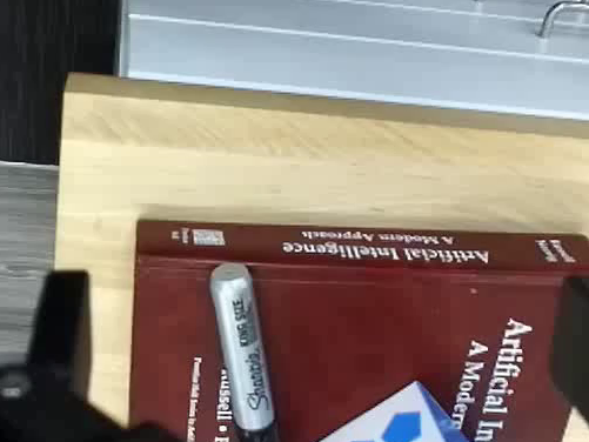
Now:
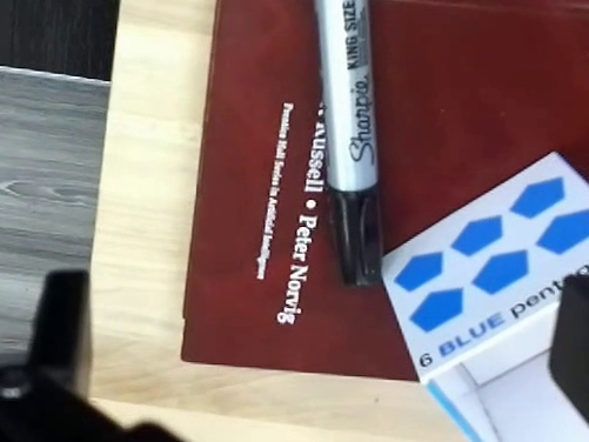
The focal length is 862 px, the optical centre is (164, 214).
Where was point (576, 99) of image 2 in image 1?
[428, 341]
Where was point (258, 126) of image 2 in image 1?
[174, 374]
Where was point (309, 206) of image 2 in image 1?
[222, 430]
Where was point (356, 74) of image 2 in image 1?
[248, 349]
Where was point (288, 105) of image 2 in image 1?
[197, 358]
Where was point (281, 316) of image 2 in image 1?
out of view
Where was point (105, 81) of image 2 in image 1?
[49, 166]
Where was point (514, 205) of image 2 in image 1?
[384, 431]
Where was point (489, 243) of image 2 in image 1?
out of view
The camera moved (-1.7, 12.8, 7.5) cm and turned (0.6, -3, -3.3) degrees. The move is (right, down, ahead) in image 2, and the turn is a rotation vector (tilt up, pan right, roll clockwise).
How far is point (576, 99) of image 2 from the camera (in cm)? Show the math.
Same point in image 1: (428, 341)
Lens distortion: small
Without the rotation = (428, 341) rotated by (-0.6, 3, 3.3) degrees = (470, 369)
Parallax in y = 369 - 99 = 270 px
Pixels from centre = 369 - 214 = 155 px
Depth = (focal length · move down - pixels from centre · move ahead) / parallax = (862 · 12.8 - 155 · 7.5) / 270 = (11033.6 - 1162.5) / 270 = 9871.1 / 270 = 36.6 cm
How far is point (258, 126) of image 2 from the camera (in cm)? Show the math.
Same point in image 1: (174, 374)
Lens distortion: small
Without the rotation = (174, 374) rotated by (-0.6, 3, 3.3) degrees = (210, 385)
Parallax in y = 385 - 126 = 259 px
Pixels from centre = 385 - 214 = 171 px
Depth = (focal length · move down - pixels from centre · move ahead) / parallax = (862 · 12.8 - 171 · 7.5) / 259 = (11033.6 - 1282.5) / 259 = 9751.1 / 259 = 37.6 cm
